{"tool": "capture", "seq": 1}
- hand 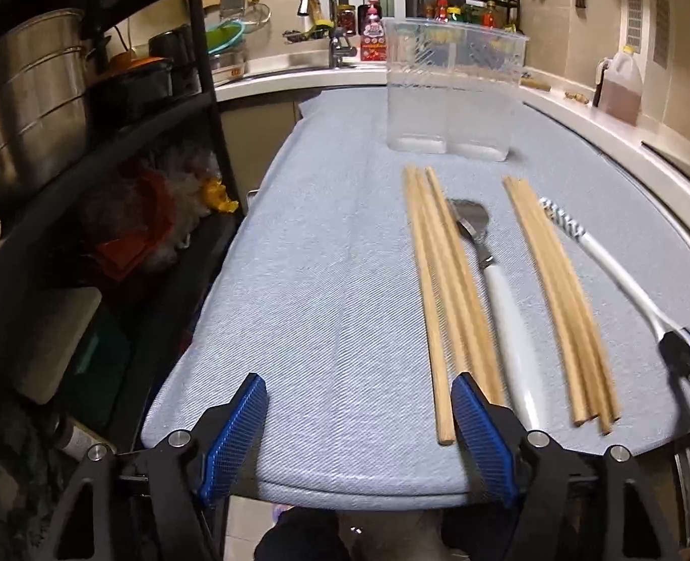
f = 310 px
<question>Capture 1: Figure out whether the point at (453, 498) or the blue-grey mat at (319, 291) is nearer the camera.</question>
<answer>The point at (453, 498)</answer>
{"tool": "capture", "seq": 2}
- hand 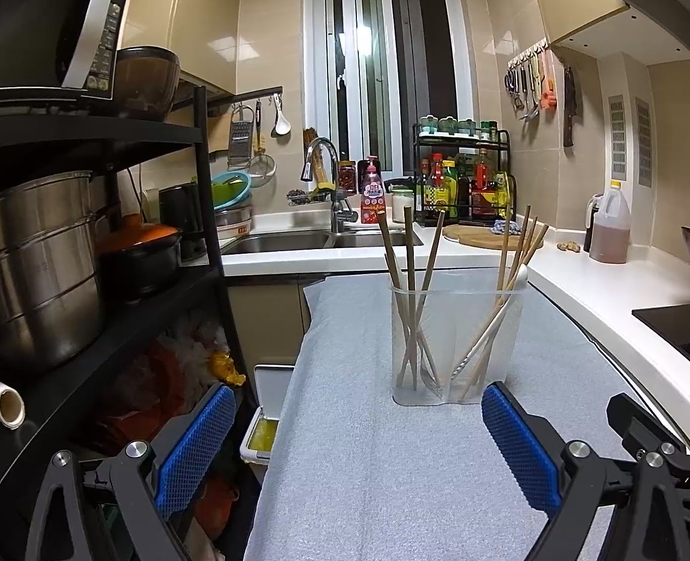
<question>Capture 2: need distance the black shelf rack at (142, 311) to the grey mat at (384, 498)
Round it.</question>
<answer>Approx. 57 cm</answer>
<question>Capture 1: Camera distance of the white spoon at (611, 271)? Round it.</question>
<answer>Approx. 17 cm</answer>
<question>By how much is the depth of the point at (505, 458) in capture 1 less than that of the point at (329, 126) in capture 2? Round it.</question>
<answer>127 cm</answer>
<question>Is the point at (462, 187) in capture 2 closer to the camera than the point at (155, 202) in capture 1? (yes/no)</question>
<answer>No</answer>
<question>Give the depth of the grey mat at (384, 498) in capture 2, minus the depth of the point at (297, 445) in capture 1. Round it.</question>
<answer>12 cm</answer>
